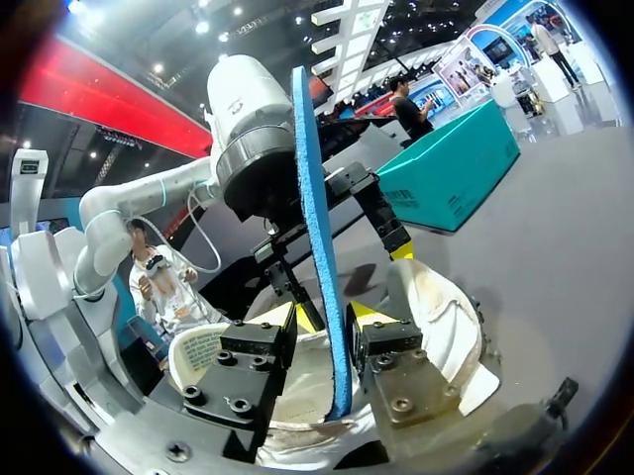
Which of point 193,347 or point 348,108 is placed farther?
point 348,108

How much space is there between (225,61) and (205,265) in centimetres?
281.5

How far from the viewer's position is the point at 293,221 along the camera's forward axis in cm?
19.4

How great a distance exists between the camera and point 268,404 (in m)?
0.050

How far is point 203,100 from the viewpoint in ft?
13.978

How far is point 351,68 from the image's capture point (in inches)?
216.81

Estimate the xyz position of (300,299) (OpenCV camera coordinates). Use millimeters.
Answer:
(-19, 63, 179)

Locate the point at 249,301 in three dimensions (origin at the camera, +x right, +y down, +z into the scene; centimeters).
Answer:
(-94.8, 95.7, 252.3)

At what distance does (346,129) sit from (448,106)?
18.589ft

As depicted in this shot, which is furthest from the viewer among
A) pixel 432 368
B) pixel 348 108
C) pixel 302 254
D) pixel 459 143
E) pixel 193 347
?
pixel 348 108

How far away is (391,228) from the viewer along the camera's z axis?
158mm

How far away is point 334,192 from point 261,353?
12.8cm

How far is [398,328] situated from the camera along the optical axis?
78 mm

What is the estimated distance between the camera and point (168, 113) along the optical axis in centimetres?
382.0

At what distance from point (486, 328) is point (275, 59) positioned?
6380 mm

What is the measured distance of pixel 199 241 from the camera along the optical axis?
2.545 metres

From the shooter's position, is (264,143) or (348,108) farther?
(348,108)
